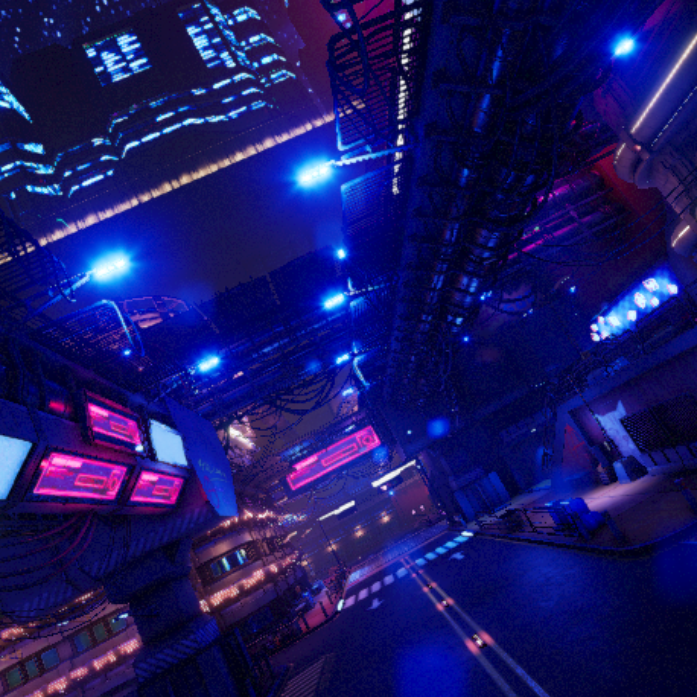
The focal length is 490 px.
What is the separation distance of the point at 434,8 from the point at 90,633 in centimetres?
4081

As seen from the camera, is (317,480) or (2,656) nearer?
(2,656)

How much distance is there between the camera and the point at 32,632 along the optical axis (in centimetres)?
3366

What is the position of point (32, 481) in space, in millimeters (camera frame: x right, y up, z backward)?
(-7434, -3204, -11548)

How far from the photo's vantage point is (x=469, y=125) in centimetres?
1282

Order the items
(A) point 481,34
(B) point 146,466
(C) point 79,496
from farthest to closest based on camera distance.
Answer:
(B) point 146,466
(C) point 79,496
(A) point 481,34

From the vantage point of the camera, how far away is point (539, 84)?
10752mm

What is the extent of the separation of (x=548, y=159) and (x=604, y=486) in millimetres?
17871

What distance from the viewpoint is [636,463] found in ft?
71.6

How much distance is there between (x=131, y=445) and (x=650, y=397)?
20.0 meters

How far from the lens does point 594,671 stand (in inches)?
334

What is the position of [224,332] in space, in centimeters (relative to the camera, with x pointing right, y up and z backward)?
(-792, 85, -3195)

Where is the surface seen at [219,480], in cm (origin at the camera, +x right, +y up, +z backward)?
(-639, -669, -2410)

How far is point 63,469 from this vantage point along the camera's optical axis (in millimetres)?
12685

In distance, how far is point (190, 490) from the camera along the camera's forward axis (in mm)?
20767

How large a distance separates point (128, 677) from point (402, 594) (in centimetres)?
2126

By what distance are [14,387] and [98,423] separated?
8.45 feet

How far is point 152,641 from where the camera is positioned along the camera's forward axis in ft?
65.5

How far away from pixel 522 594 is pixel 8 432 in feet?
49.2

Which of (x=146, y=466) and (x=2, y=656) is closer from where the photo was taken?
(x=146, y=466)

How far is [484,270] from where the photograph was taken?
62.4 feet

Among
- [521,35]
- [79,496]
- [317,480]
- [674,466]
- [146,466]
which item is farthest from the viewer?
[317,480]

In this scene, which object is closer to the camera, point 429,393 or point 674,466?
point 674,466
